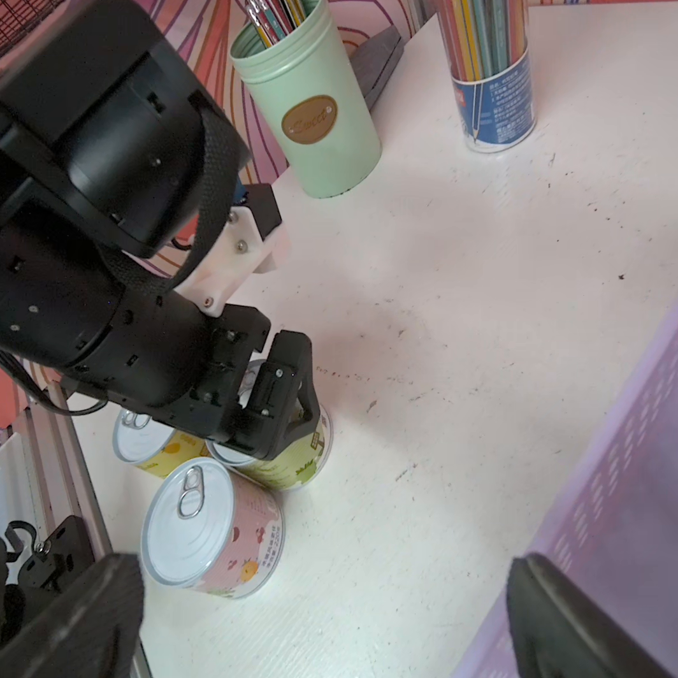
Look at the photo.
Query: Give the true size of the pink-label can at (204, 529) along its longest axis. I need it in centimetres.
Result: I'd guess 9.5 cm.
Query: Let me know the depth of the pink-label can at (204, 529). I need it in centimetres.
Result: About 26.8 cm from the camera.
